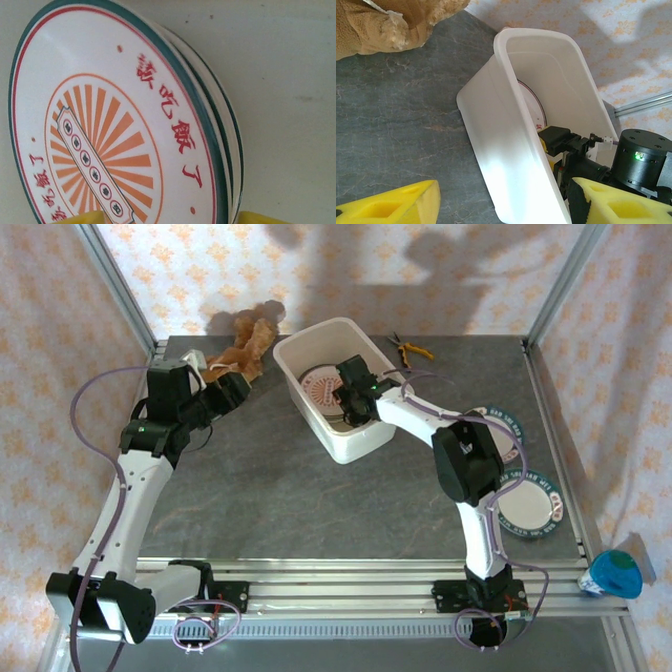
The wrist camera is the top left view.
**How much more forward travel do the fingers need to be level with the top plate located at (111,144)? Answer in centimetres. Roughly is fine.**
~5 centimeters.

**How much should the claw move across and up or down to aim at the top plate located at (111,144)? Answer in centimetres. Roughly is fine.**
4 centimeters to the left, then 1 centimeter up.

